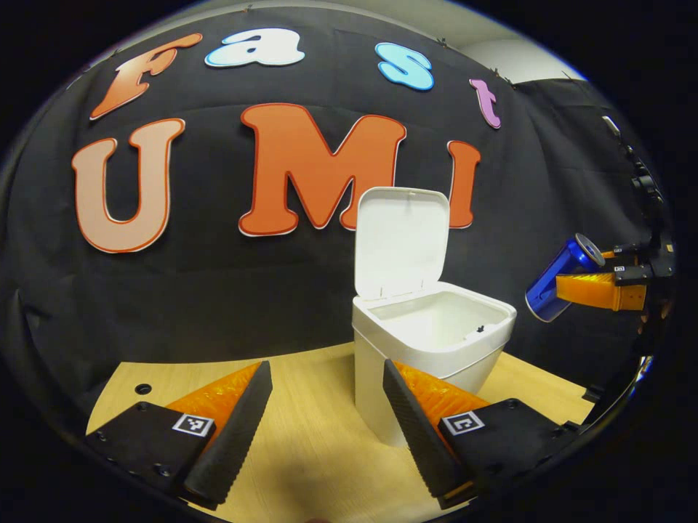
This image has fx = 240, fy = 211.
- How far is the table @ column 313, row 435 from the bin @ column 422, row 349 in centimeters?
- About 33.2 centimeters.
- Measure how far the spot at pixel column 340, row 158 and the spot at pixel column 462, row 172 are from each other. In centimeters, please.
- About 39.5 centimeters.
- What's the camera's distance to the spot at pixel column 136, row 240 in centimeters?
- About 31.3 centimeters.
